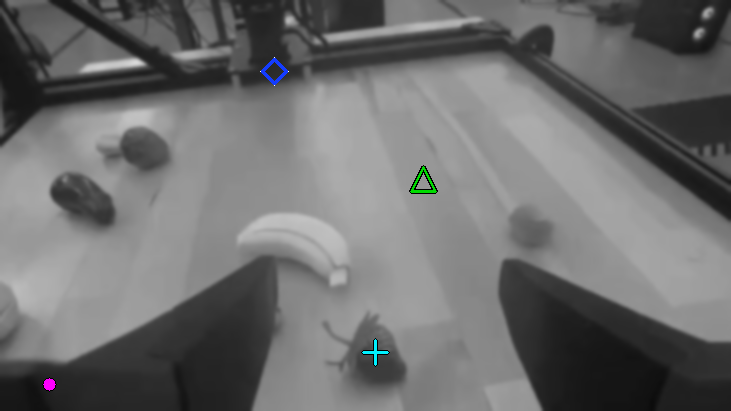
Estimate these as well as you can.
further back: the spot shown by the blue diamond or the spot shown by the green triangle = spot shown by the blue diamond
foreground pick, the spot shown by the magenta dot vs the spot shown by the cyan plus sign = spot shown by the magenta dot
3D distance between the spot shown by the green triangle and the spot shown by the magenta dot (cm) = 40.0
